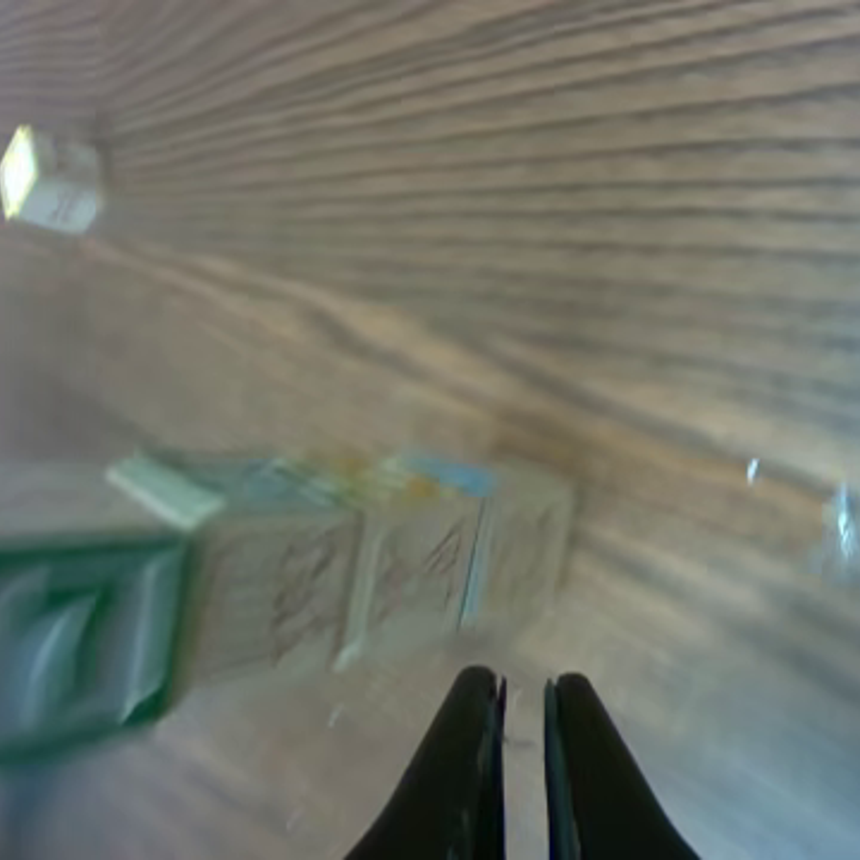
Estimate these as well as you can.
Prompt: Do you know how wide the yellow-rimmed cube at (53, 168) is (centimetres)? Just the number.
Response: 4.2

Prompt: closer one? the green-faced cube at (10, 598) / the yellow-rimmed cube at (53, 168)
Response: green-faced cube

